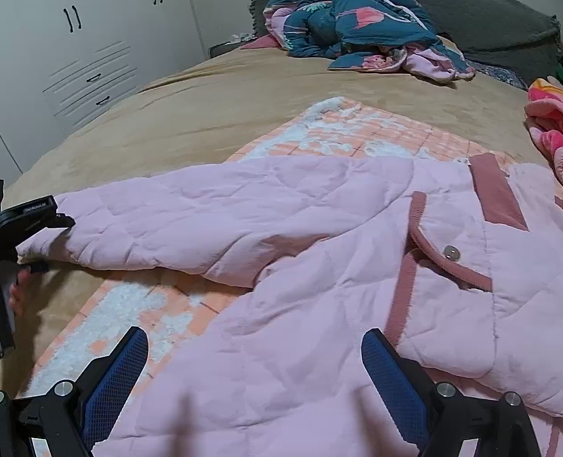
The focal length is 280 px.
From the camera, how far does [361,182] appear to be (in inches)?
10.69

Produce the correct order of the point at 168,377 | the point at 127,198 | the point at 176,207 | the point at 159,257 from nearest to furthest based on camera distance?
the point at 168,377, the point at 159,257, the point at 176,207, the point at 127,198

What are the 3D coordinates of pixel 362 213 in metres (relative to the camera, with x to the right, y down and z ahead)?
(0.073, -0.015, 0.240)

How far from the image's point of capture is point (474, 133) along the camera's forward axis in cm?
44.6

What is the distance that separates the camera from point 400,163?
0.30m

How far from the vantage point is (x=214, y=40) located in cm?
206.8

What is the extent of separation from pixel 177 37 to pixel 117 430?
2685mm

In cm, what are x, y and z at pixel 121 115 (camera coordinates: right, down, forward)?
(-52.7, -39.9, 75.7)

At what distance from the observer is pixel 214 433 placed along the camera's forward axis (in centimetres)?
12.1

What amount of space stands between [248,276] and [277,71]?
86.0 cm

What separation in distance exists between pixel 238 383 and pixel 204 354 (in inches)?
1.20

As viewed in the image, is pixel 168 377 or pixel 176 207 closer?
pixel 168 377

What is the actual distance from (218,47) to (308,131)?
1.97 meters

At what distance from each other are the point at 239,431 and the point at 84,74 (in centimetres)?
216.6

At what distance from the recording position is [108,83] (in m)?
1.52

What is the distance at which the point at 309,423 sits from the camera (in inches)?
4.99

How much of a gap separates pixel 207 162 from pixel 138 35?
2.11 metres

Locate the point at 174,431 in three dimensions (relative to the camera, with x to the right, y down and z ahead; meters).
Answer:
(-0.061, 0.119, 0.120)

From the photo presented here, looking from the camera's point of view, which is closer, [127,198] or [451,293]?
[451,293]

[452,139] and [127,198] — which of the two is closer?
[127,198]

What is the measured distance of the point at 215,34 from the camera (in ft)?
6.61

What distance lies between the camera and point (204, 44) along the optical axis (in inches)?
83.96

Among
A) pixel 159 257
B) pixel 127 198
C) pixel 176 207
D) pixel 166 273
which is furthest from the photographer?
pixel 127 198
